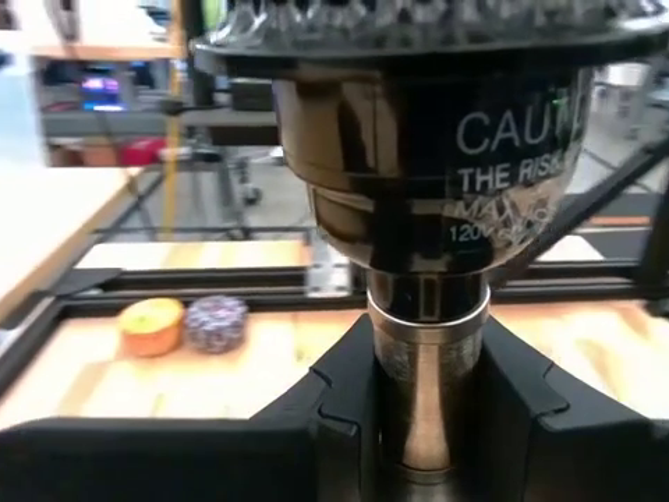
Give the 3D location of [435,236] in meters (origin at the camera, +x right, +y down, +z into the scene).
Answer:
(0.014, -0.002, 0.060)

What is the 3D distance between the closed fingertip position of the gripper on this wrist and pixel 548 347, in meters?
0.332

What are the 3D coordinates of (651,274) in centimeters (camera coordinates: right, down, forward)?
(32.1, 2.3, 42.6)

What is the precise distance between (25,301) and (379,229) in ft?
1.584

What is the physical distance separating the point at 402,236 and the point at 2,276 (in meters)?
0.506

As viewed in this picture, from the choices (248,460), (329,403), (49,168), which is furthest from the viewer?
(49,168)

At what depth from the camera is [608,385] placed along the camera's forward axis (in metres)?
0.349

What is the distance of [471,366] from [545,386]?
1.4 centimetres

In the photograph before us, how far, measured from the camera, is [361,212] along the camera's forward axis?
0.062 meters

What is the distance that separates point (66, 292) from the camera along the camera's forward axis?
1.417 feet

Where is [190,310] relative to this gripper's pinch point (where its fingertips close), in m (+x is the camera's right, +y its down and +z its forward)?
(-0.141, 0.030, 0.285)

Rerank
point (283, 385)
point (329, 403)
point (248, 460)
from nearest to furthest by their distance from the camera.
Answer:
1. point (248, 460)
2. point (329, 403)
3. point (283, 385)

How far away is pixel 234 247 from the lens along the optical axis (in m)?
0.516

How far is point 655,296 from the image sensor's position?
0.425 metres

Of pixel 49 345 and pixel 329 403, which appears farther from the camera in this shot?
pixel 49 345

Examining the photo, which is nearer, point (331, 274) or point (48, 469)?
point (48, 469)

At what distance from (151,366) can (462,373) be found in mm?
357

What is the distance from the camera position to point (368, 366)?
0.075 m

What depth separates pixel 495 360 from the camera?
0.244 feet

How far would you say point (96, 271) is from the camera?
18.19 inches

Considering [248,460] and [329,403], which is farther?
[329,403]

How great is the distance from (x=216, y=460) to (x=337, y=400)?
0.029 m

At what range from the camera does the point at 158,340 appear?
37.8 centimetres

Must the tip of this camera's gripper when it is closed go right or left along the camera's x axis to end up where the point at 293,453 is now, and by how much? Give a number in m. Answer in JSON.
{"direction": "left", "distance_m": 0.023}

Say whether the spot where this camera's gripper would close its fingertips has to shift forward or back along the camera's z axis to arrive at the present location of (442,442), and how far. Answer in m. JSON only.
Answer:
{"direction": "back", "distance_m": 0.029}

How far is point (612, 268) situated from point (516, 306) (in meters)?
0.120

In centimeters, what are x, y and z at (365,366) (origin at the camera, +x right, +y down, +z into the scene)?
(0.5, 1.9, 7.5)
